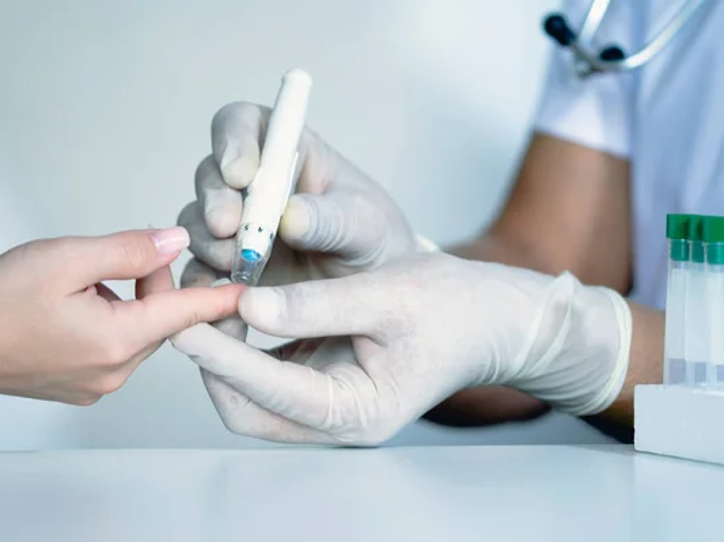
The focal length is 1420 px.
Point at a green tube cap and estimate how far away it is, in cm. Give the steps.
Pixel: (719, 239)
Edge pixels: (717, 218), (721, 264)
Apparent size = √((721 − 717)² + (264 − 218)²) = 46 px
True size ≈ 2.0 cm
Depth = focal length × true size / apparent size = 1420 × 2.0 / 46 = 61.7 cm
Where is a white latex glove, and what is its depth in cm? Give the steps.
Pixel: (409, 348)
Edge pixels: (177, 348), (629, 323)
Apparent size = √((629 − 177)² + (348 − 323)²) = 453 px
True size ≈ 20.9 cm
Depth = focal length × true size / apparent size = 1420 × 20.9 / 453 = 65.5 cm
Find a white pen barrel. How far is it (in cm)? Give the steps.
Pixel: (272, 178)
Edge pixels: (245, 284), (299, 69)
Apparent size = √((299 − 245)² + (284 − 69)²) = 222 px
True size ≈ 10.2 cm
Depth = focal length × true size / apparent size = 1420 × 10.2 / 222 = 65.2 cm
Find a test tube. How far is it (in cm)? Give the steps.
Pixel: (696, 307)
Edge pixels: (694, 215), (696, 385)
Apparent size = √((696 − 694)² + (385 − 215)²) = 170 px
True size ≈ 7.7 cm
Depth = focal length × true size / apparent size = 1420 × 7.7 / 170 = 64.3 cm
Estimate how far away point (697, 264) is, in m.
0.640
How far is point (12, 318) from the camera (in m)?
0.574
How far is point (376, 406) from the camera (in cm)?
64.6
